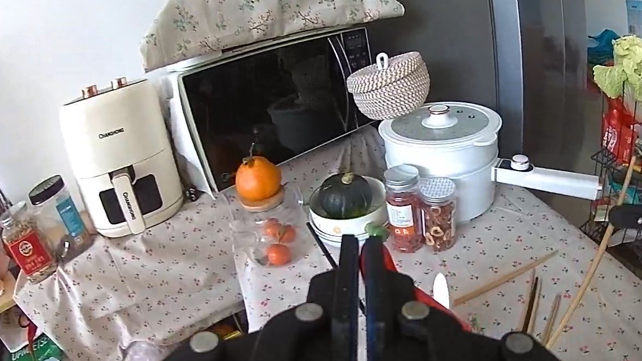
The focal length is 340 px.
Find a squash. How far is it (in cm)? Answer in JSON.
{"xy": [343, 194], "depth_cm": 59.7}
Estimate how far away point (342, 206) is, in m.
0.590
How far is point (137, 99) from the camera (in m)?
0.532
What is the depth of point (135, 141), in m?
0.535
